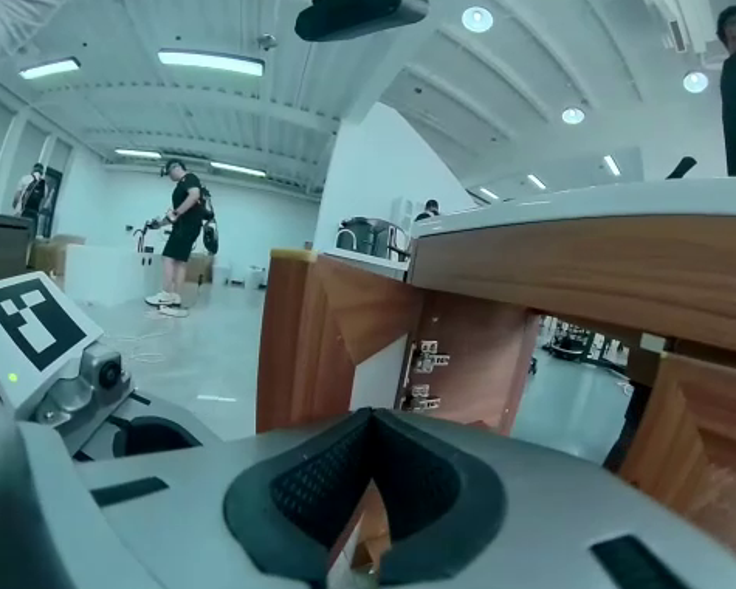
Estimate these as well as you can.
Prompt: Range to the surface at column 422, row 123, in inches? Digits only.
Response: 268.1

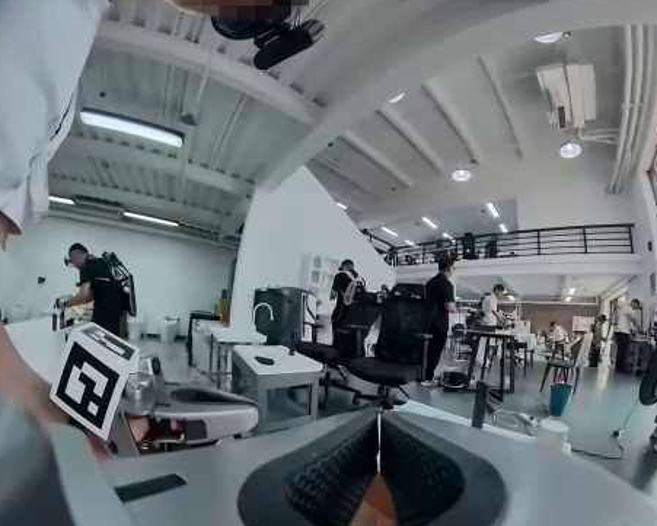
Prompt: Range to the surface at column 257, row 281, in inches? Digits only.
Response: 129.4

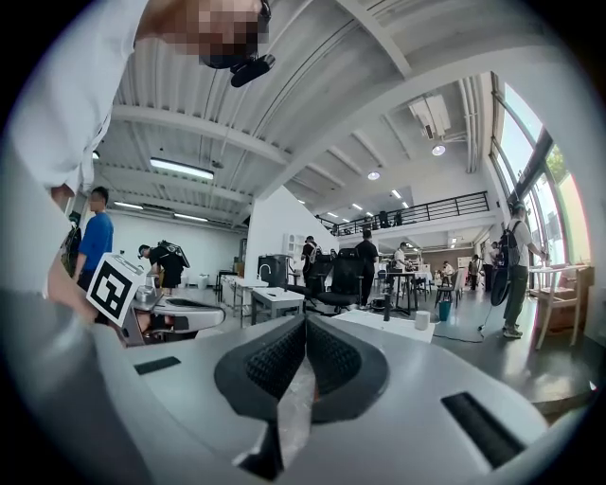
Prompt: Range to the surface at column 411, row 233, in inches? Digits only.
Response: 222.9

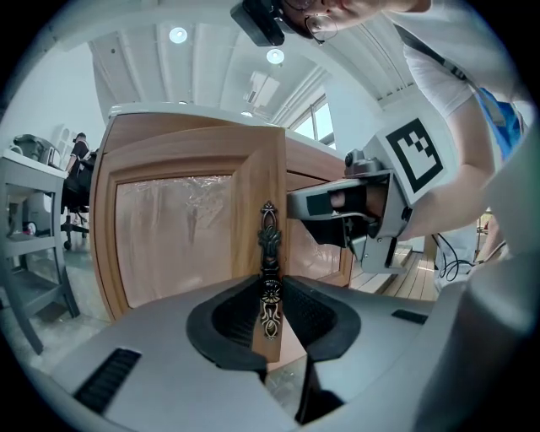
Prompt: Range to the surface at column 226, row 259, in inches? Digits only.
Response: 5.3

